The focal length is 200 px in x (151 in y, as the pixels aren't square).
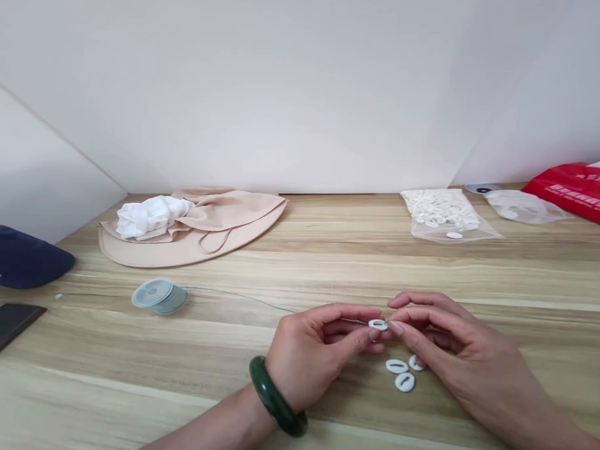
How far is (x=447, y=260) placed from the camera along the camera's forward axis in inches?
11.40

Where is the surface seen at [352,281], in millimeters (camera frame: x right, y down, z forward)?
(72, 101, 278)

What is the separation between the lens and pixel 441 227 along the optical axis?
0.337m

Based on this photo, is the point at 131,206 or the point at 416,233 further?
the point at 131,206

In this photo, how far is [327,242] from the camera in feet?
1.126

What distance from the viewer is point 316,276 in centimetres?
29.1

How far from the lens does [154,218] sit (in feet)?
1.248

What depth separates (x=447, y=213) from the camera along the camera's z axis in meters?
0.351

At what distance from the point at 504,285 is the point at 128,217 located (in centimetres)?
60.1

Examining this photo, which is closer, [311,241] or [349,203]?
[311,241]

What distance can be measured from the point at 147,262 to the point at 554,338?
53.9cm

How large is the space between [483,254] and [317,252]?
23.2 cm

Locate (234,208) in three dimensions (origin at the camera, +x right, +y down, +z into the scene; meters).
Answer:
(-0.136, -0.045, 0.424)

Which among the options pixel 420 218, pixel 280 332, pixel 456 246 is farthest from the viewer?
pixel 420 218

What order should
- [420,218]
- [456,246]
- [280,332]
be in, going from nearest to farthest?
[280,332], [456,246], [420,218]

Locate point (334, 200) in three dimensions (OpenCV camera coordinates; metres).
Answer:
(0.075, -0.071, 0.442)

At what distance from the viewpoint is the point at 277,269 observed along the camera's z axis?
308 millimetres

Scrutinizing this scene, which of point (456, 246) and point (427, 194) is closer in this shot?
point (456, 246)

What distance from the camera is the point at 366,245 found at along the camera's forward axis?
0.328 m

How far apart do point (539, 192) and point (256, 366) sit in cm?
53.3

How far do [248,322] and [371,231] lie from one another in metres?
0.259

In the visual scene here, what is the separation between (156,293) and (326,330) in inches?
8.52

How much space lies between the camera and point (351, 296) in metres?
0.260
